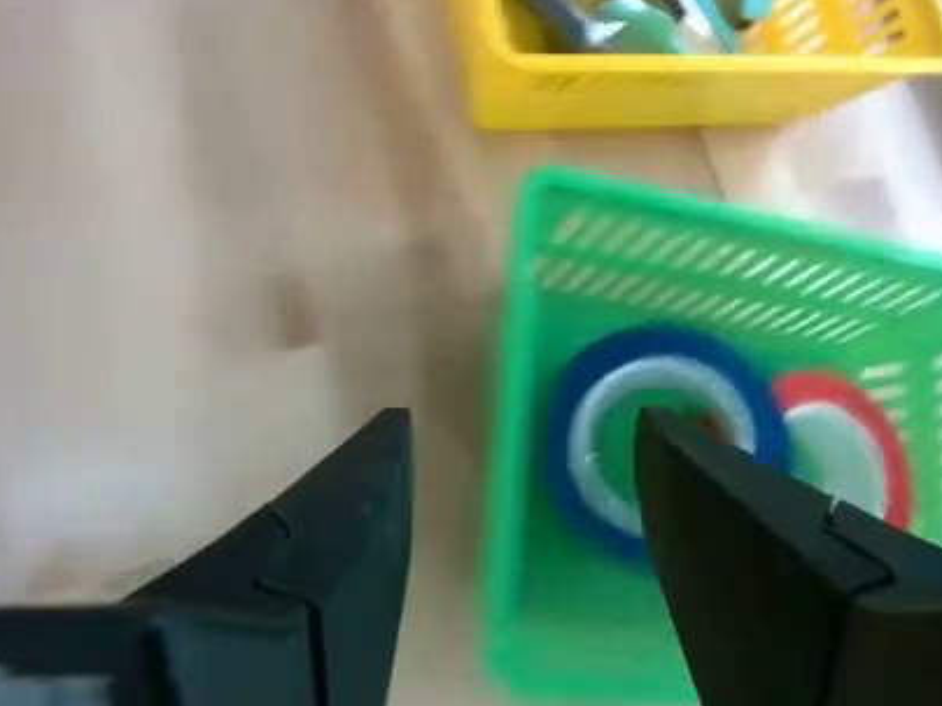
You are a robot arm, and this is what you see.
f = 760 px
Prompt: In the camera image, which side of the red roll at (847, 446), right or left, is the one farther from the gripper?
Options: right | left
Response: right

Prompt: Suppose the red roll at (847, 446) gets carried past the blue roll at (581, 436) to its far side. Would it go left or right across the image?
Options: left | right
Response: left

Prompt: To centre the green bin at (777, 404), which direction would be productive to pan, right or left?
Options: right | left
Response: right

